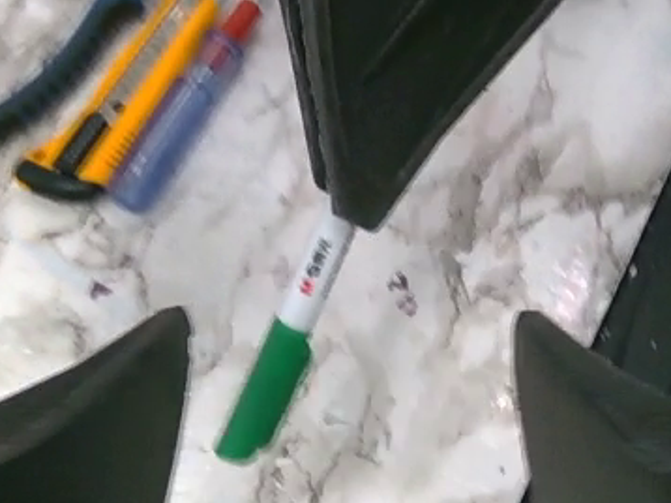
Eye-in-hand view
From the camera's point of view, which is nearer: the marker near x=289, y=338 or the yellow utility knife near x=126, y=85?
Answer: the marker
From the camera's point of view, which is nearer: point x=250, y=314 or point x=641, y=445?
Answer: point x=641, y=445
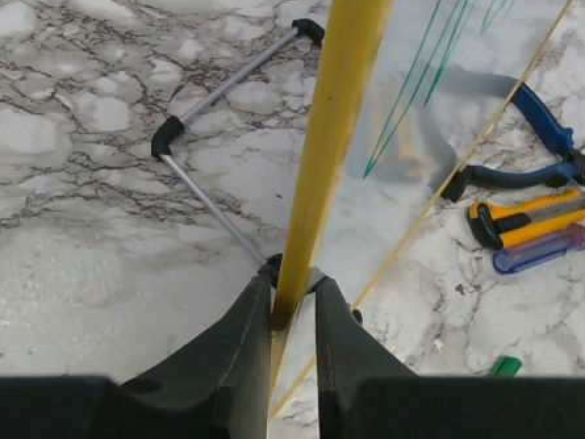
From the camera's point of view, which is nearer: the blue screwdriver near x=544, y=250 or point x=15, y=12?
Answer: point x=15, y=12
